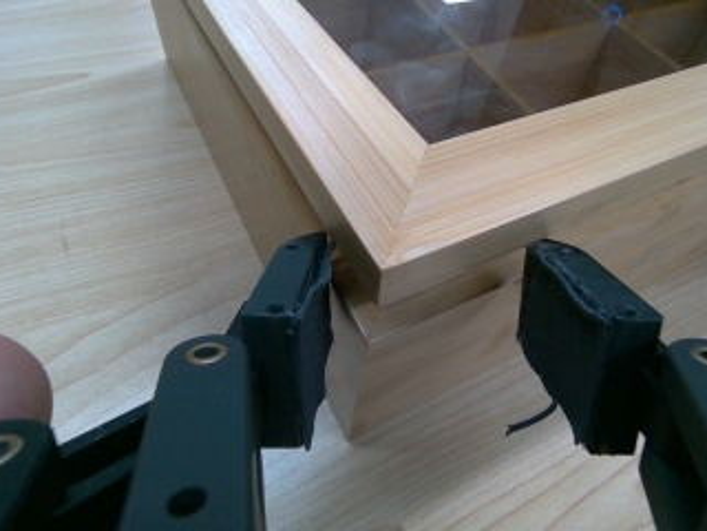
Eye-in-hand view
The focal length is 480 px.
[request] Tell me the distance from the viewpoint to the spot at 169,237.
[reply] around 0.198 metres
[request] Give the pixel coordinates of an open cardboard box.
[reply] no open cardboard box in this image
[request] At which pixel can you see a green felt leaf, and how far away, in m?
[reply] no green felt leaf visible
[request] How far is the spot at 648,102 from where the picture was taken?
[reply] around 0.112 metres
